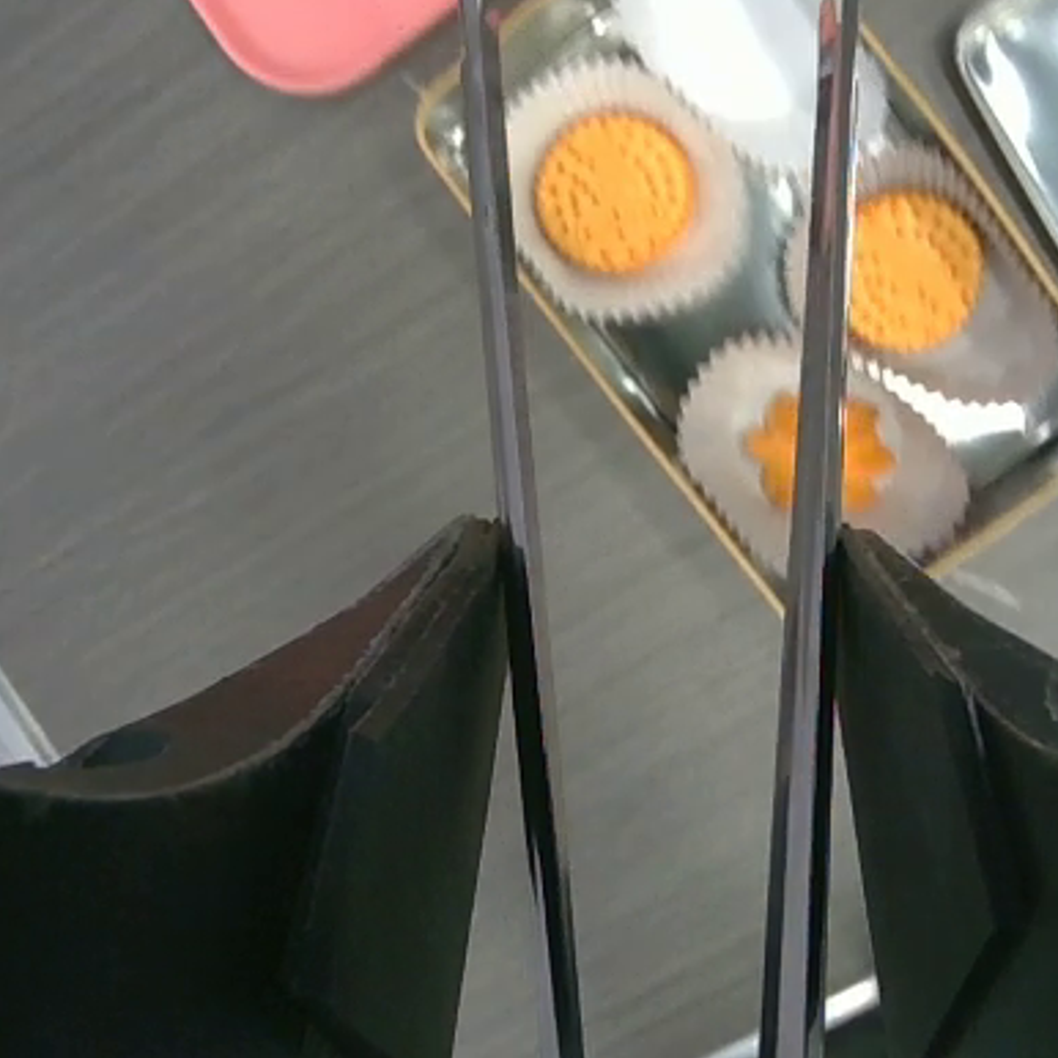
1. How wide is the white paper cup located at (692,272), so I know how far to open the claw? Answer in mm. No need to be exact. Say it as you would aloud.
Seventy millimetres
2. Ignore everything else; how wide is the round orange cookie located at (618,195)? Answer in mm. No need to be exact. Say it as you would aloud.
Forty-nine millimetres
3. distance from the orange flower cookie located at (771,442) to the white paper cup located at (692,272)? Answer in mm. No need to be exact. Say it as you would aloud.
Fifty-eight millimetres
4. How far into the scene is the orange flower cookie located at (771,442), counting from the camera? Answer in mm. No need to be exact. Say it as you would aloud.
Three hundred thirty-five millimetres
